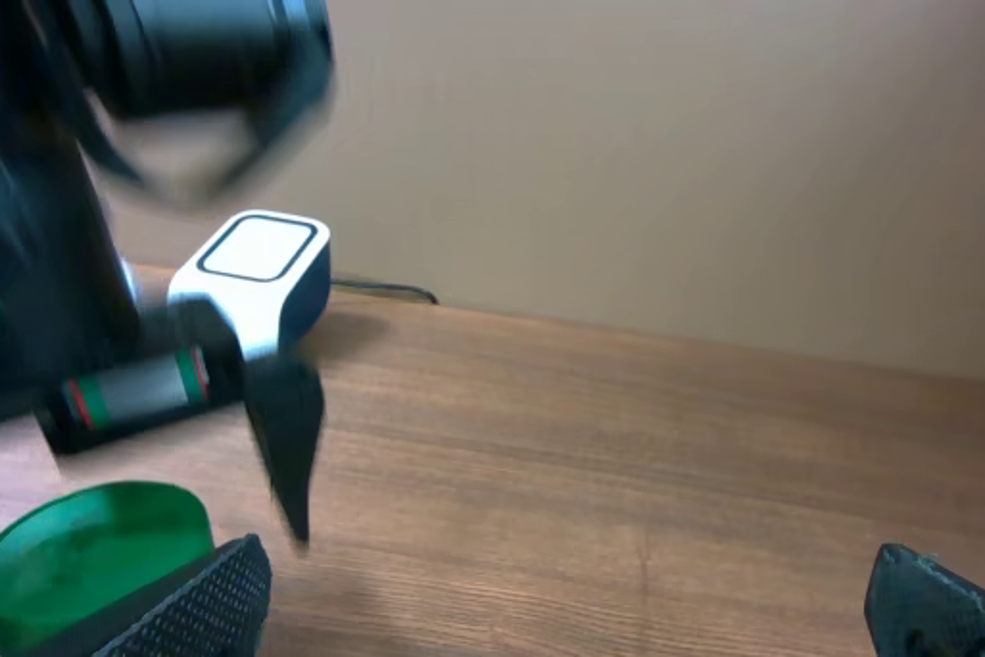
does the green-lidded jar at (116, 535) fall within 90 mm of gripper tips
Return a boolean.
False
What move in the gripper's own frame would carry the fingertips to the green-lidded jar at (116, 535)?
158 mm to the left / 79 mm down / 95 mm forward
